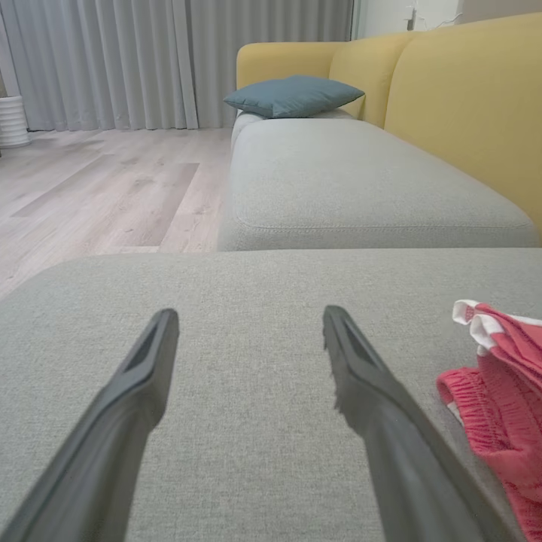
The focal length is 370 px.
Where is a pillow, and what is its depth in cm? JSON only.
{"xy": [296, 96], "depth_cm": 155.9}
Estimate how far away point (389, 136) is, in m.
1.176
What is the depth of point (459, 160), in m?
0.941
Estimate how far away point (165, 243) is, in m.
1.346
